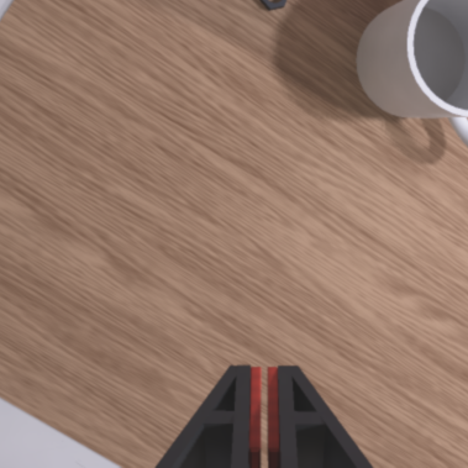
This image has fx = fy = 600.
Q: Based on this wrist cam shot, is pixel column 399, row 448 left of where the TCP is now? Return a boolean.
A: False
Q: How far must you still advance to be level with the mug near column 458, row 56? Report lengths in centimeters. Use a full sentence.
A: The approach depth from the fingertips to the mug near column 458, row 56 is about 30.3 centimeters.
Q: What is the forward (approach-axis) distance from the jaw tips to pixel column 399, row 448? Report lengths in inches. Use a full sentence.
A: Looking down the gripper's axis, the fingertips are behind pixel column 399, row 448 by 7.8 inches.
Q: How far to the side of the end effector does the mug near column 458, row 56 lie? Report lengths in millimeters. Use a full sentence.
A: Measured sideways from the fingers, the position of the mug near column 458, row 56 is 127 millimeters to the right.
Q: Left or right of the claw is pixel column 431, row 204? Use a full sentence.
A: From the hand's current position, pixel column 431, row 204 is to the right.
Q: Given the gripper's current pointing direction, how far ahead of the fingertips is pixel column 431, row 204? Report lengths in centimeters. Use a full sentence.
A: Along the gripper's pointing direction, pixel column 431, row 204 lies ahead of the fingertips by 26.7 centimeters.
